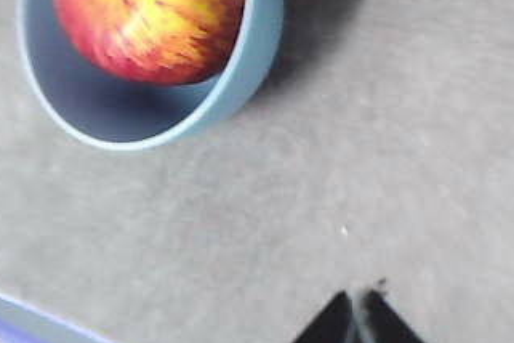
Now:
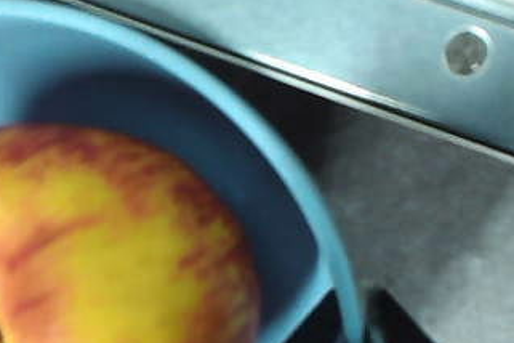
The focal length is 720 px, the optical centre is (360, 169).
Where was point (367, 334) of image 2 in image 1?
on the gripper
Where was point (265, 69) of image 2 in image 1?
out of view
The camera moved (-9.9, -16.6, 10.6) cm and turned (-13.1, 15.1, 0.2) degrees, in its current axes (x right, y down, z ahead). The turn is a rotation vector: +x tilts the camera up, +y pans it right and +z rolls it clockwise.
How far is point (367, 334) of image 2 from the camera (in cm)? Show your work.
In image 1: it moves with the camera, so can't triangulate
Depth by eye ~ 11.3 cm
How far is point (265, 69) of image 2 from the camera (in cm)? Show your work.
In image 1: out of view, so can't triangulate
Depth by eye ~ 11.9 cm
